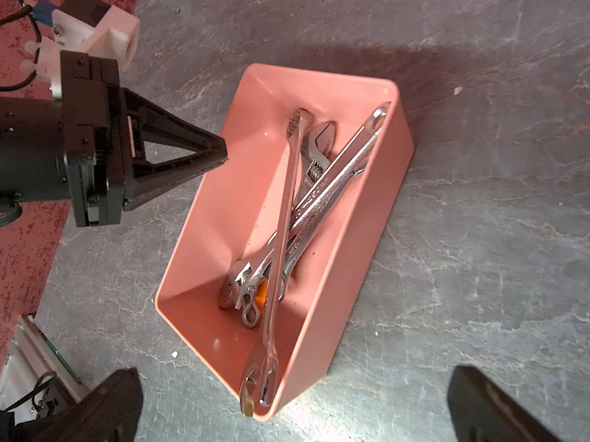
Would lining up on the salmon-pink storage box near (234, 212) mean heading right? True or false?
false
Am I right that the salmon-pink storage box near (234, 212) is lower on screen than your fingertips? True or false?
false
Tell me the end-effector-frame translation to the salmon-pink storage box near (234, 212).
2.4 inches to the left, 3.1 inches down and 9.7 inches forward
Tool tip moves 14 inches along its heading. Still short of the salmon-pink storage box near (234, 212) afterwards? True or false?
false
